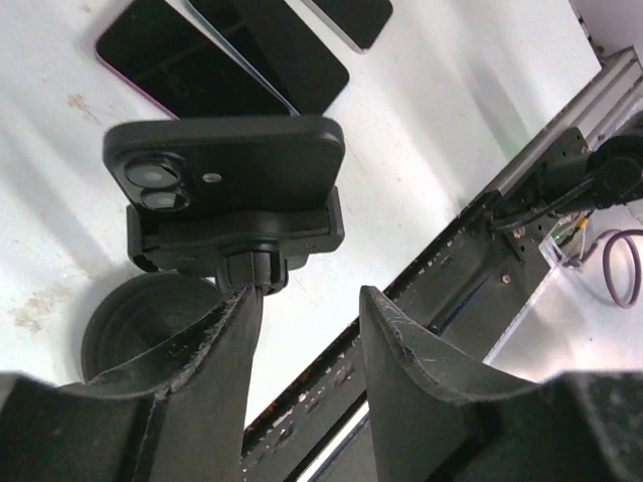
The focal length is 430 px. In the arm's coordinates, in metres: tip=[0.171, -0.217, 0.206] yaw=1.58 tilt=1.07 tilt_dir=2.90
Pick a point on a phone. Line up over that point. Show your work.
Phone: at (152, 46)
Where the gripper would land: (271, 293)
Offset right in the image ~ -0.041 m
Offset up in the image ~ 0.186 m
Image right, in the arm's axes = (cos(yaw), sin(yaw)) = (cos(1.58), sin(1.58)) = (-0.009, 1.000)
Image up, in the arm's axes = (-sin(yaw), cos(yaw)) = (-1.000, -0.009)
Move = offset right * image right + offset up * image up = -0.041 * (-0.009, 1.000) + 0.186 * (-1.000, -0.009) = (-0.186, -0.043) m
New position = tip + move = (0.171, -0.217) + (-0.186, -0.043) = (-0.015, -0.260) m
Distance to move = sqrt((-0.186)**2 + (-0.043)**2) = 0.191 m
Already lined up (within 0.02 m)? 0.191 >= 0.02, so no
